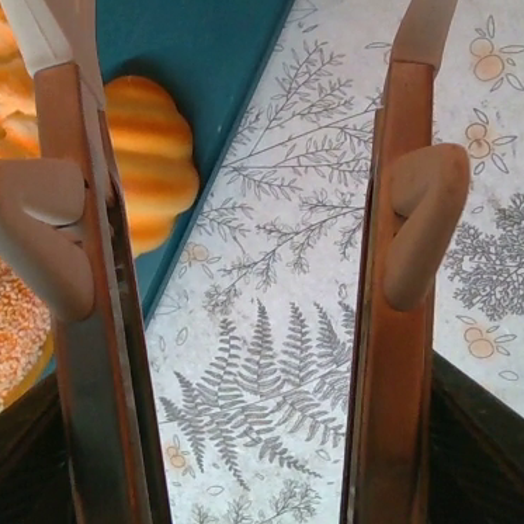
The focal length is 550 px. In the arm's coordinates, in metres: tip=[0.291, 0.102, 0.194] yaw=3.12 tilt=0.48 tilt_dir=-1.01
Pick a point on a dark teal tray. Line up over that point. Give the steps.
Dark teal tray: at (195, 6)
Where the gripper would land: (348, 230)
Gap right in the picture ≈ -0.074 m
Gap up in the picture ≈ 0.113 m
Picture right, in the arm's axes = (cos(yaw), sin(yaw)) = (cos(3.12), sin(3.12)) = (-1.000, 0.022)
Picture up, in the arm's axes = (-sin(yaw), cos(yaw)) = (-0.022, -1.000)
Move = gap right * picture right + gap up * picture up = -0.074 * (-1.000, 0.022) + 0.113 * (-0.022, -1.000) = (0.072, -0.115) m
Goal = tip + move = (0.291, 0.102) + (0.072, -0.115) = (0.363, -0.013) m
Distance to move = sqrt(0.072^2 + (-0.115)^2) = 0.136 m
Already lined up (within 0.02 m)? 0.136 >= 0.02, so no
